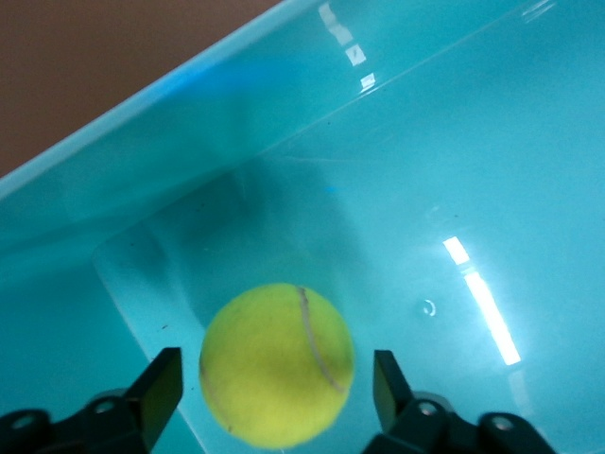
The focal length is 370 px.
Let me know the depth of the ball at pixel (276, 363). Answer in meters.
Answer: 0.136
Let me know the depth of the surface at (167, 240). Answer in meters.
Answer: 0.200
Let me know the depth of the surface at (322, 133). Answer in meters.
Answer: 0.183
Let me know the depth of the surface at (193, 253). Answer in meters.
Answer: 0.199
Let me know the depth of the surface at (149, 93). Answer in meters.
Answer: 0.103
Let me know the depth of the surface at (285, 372). Answer in meters.
Answer: 0.135
